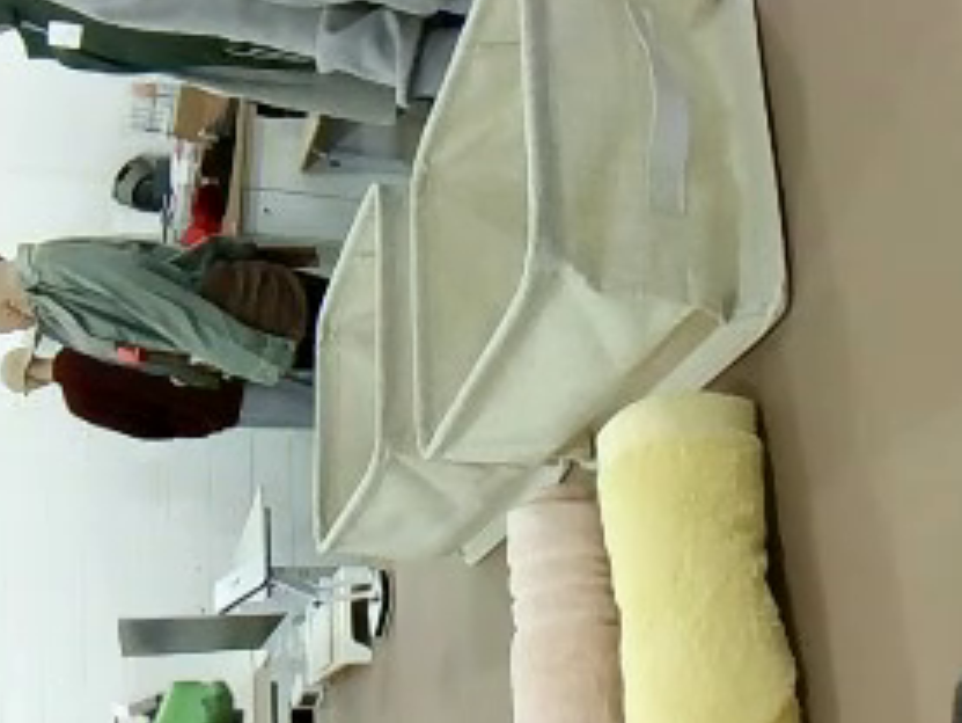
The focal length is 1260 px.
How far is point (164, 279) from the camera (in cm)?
288.0
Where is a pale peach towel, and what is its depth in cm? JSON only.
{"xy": [567, 710], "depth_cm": 68.8}
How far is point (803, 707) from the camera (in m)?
0.557
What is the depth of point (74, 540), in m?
4.754
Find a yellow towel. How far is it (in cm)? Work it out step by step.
Position in the image: (713, 721)
Edges: (623, 633), (778, 619)
Apparent span = √((778 - 623)² + (633 - 619)²) = 156 px
True span ≈ 7.2 cm
Depth = focal length × true span / apparent span = 1260 × 7.2 / 156 = 58.2 cm
